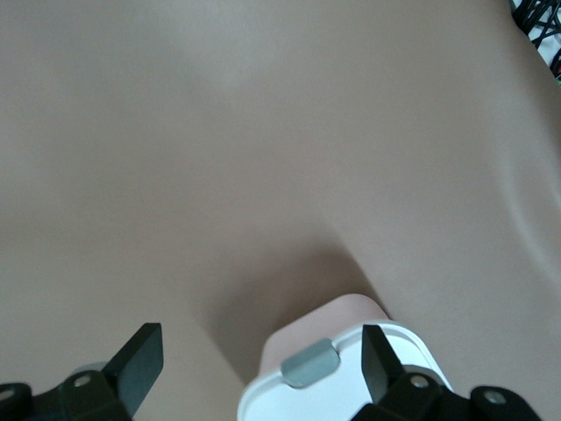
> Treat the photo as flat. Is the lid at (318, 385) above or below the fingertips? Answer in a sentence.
In the photo, the lid at (318, 385) is below the fingertips.
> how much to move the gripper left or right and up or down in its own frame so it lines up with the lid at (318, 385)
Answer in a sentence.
Aligning the claw with the lid at (318, 385) in the gripper frame takes 0.049 meters right and 0.147 meters down.
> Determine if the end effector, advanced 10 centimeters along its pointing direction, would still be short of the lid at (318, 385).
yes
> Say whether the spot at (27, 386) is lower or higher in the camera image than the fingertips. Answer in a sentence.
The spot at (27, 386) is lower in the camera image.
